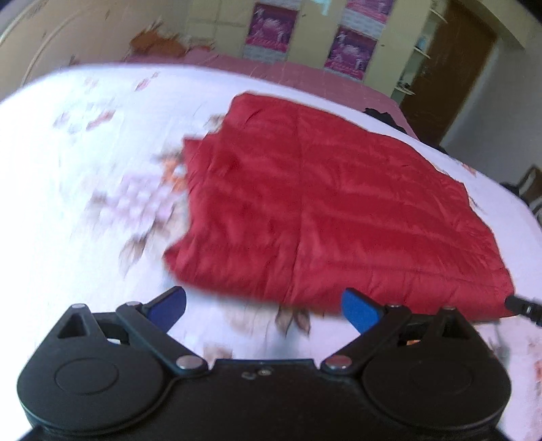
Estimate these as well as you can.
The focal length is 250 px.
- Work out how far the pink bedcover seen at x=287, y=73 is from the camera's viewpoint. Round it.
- 133cm
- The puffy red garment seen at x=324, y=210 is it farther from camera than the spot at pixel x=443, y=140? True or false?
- false
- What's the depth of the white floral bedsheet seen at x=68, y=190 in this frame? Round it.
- 21cm
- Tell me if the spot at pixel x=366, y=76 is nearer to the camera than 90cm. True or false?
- false
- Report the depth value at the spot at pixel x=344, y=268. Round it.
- 19cm
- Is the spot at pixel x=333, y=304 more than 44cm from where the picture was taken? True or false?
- false
